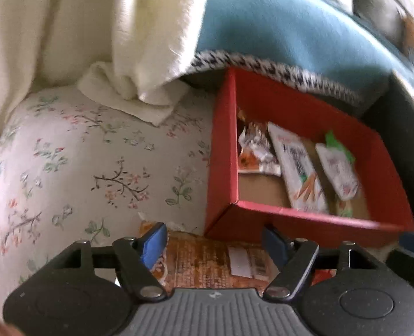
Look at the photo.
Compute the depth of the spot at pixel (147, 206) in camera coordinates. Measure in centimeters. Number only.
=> 16.5
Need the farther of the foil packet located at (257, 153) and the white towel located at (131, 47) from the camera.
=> foil packet
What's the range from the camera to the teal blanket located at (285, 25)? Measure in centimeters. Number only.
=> 18.5
